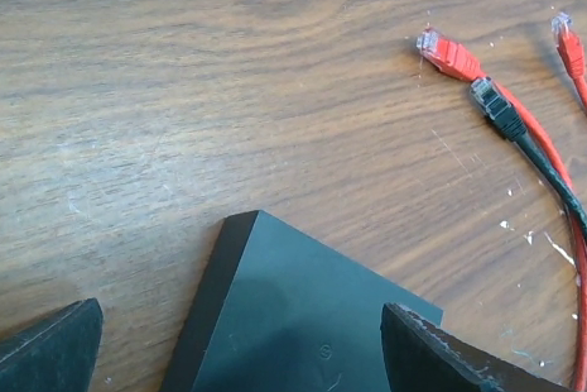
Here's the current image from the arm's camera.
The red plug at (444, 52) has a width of 16mm.
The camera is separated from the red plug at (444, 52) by 245mm.
